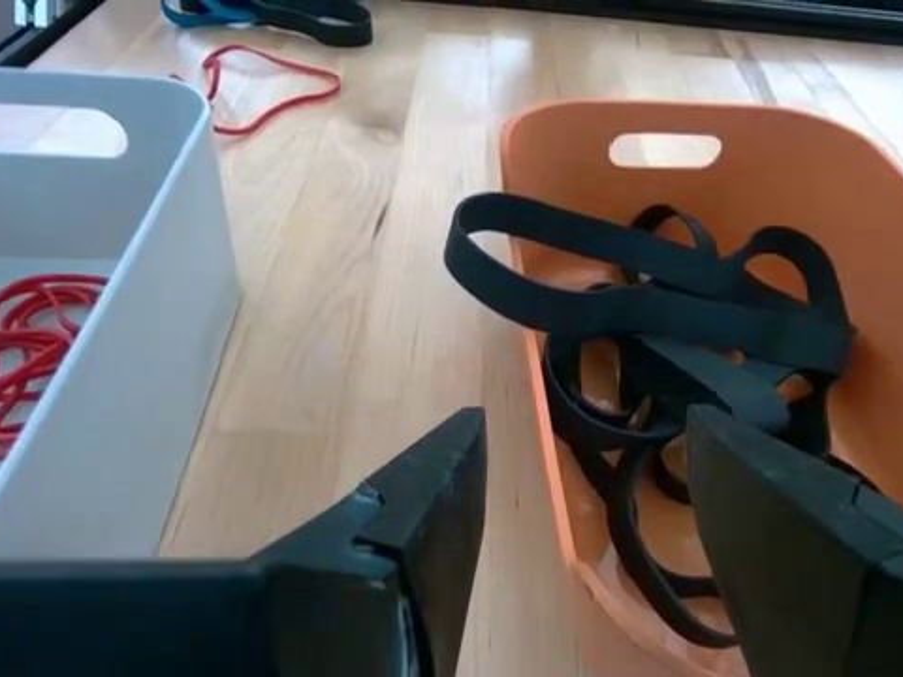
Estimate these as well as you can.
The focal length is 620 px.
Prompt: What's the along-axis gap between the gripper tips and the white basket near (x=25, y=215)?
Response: about 146 millimeters

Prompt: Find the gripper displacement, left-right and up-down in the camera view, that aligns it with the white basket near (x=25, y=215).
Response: left: 207 millimeters, up: 16 millimeters

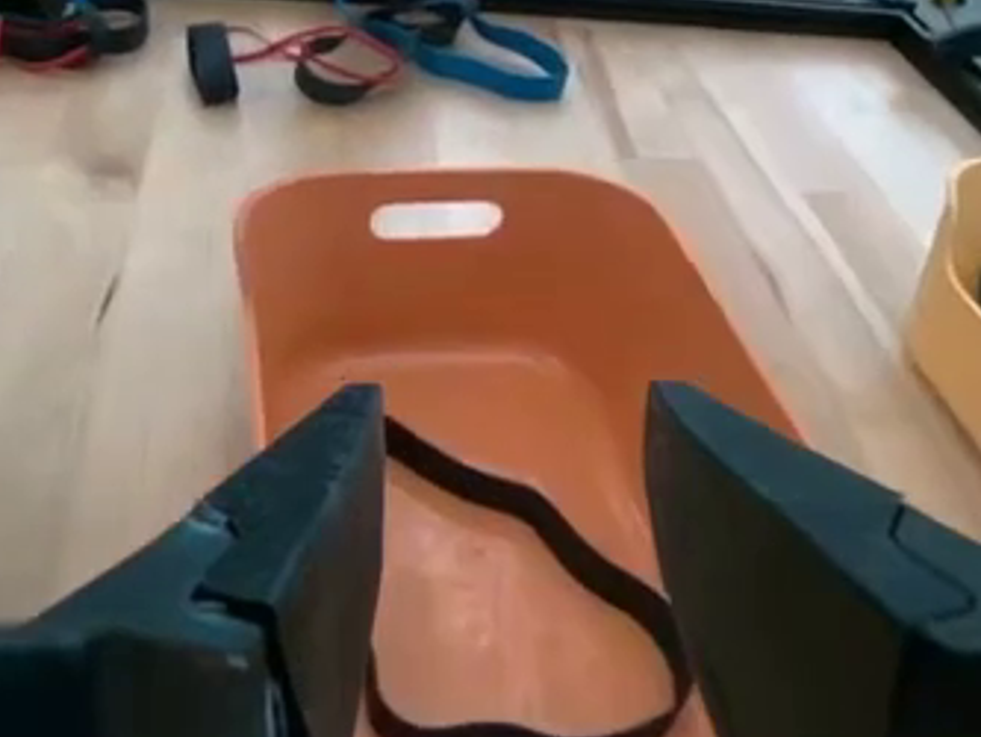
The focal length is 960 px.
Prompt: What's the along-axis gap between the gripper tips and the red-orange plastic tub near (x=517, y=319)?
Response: about 239 millimeters

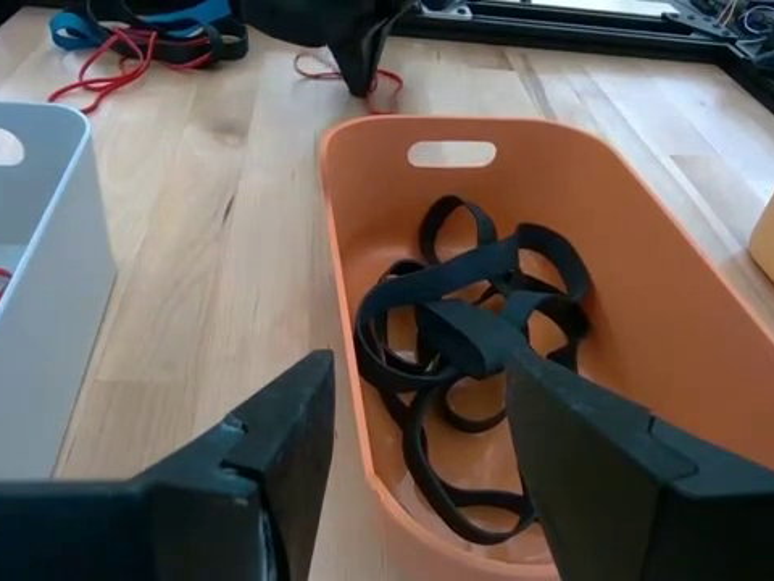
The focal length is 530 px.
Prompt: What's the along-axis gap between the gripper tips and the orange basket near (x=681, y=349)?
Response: about 93 millimeters

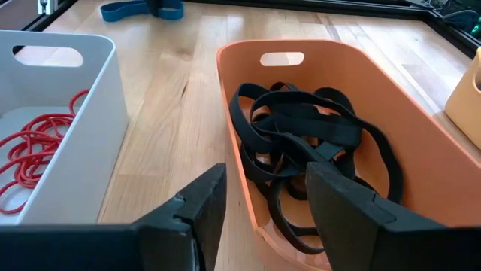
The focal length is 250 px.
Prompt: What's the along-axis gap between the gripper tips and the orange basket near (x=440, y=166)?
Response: about 58 millimeters

